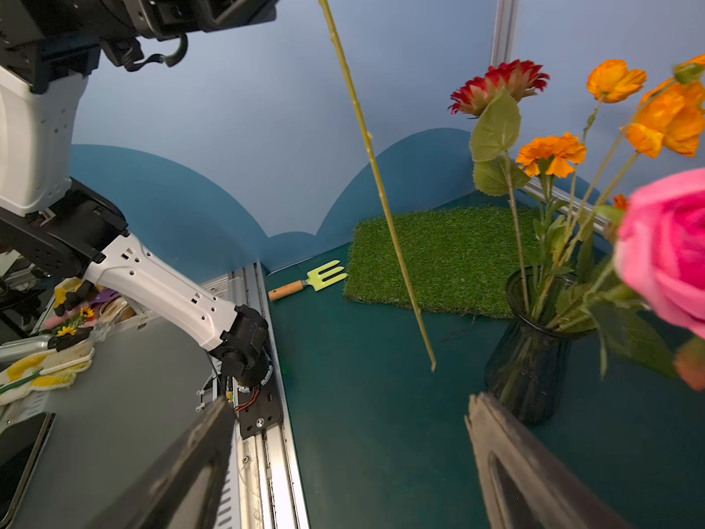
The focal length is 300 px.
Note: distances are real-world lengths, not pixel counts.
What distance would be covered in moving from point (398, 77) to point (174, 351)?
794mm

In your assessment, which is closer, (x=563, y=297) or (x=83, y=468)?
(x=563, y=297)

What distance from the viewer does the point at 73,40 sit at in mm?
232

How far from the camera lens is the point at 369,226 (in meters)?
0.863

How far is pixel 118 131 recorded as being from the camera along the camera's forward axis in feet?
1.842

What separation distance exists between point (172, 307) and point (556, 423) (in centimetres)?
59.3

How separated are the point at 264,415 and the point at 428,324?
1.152ft

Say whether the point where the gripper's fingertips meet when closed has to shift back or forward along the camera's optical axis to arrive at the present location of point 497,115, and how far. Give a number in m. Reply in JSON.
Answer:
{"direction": "forward", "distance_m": 0.240}

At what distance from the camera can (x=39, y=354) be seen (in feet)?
2.193

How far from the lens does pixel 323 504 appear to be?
0.430 m

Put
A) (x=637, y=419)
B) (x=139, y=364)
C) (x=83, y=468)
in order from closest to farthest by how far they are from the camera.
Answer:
(x=637, y=419), (x=83, y=468), (x=139, y=364)

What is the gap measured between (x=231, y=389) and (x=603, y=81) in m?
0.743

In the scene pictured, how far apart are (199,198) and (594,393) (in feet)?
2.733

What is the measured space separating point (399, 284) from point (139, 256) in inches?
20.00

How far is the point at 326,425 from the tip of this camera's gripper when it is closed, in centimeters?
45.9

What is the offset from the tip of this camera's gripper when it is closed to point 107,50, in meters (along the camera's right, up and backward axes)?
(-0.203, 0.214, -0.139)

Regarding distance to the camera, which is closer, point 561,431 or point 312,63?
point 561,431

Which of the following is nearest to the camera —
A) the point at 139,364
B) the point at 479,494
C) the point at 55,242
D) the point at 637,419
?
the point at 55,242

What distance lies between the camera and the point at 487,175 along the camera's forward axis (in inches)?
14.90

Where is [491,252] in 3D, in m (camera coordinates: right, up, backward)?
(0.335, 0.027, -0.721)

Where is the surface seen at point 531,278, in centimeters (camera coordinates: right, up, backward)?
(23.0, -1.7, -38.8)

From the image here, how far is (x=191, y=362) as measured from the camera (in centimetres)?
63.7

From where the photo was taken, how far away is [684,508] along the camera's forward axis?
37.7 centimetres

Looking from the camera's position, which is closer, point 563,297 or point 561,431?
point 563,297

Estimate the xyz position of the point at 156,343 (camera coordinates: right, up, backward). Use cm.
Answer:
(-46.2, -17.3, -69.0)

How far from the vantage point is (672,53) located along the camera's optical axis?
463 millimetres

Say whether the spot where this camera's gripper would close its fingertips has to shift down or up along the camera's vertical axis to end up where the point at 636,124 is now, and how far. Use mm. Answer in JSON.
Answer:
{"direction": "up", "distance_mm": 175}
